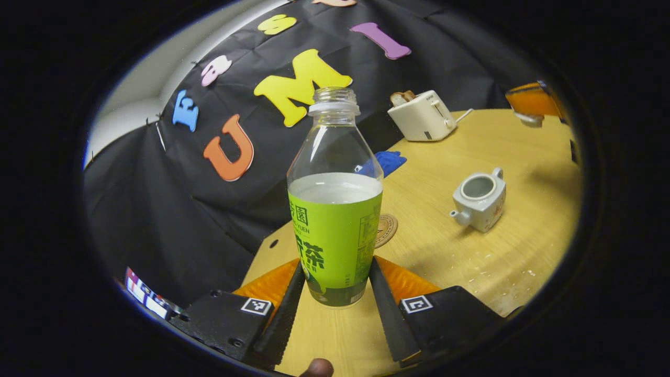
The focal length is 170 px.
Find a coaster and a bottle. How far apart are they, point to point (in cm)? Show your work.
Coaster: at (387, 228), depth ≈ 28.7 cm
Bottle: at (336, 173), depth ≈ 8.5 cm
Offset in the image plane ≈ 13.1 cm
Depth offset = 28.7 − 8.5 = 20.2 cm
Distance = √(offset in the image plane² + depth offset²) = √(13.1² + 20.2²) = 24.1 cm
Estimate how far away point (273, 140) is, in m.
0.607
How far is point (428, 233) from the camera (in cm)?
21.9
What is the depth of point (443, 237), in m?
0.193
